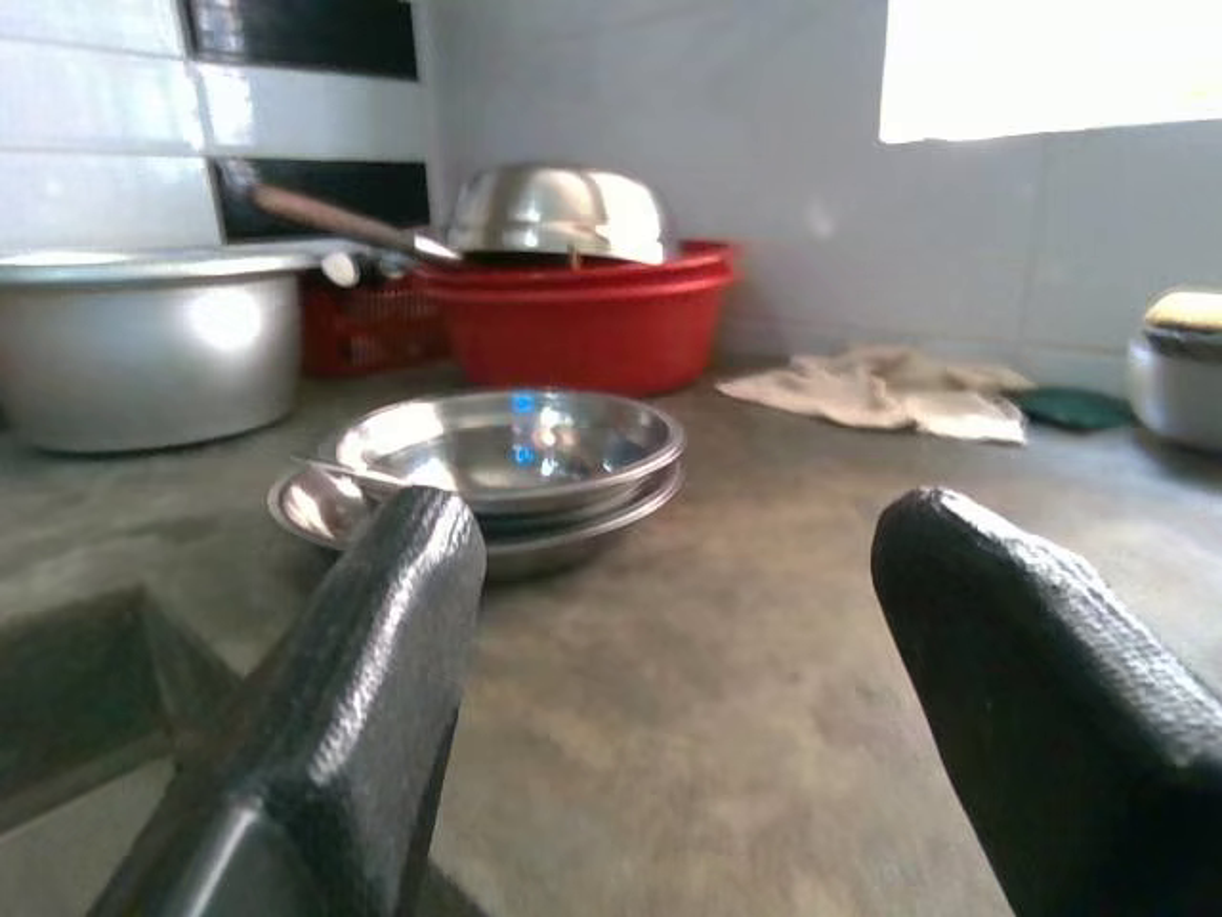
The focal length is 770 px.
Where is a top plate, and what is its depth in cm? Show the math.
Pixel: (524, 449)
Endpoints: (319, 452), (680, 452)
Span in the image = 680 - 319 = 361 px
Actual span ~ 17.0 cm
Depth = focal length * actual span / span in the image = 770 * 17.0 / 361 = 36.3 cm
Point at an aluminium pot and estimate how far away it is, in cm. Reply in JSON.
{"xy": [176, 386], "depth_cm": 49.4}
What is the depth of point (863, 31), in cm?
64.1
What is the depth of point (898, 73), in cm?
63.5
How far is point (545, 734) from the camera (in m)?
0.229
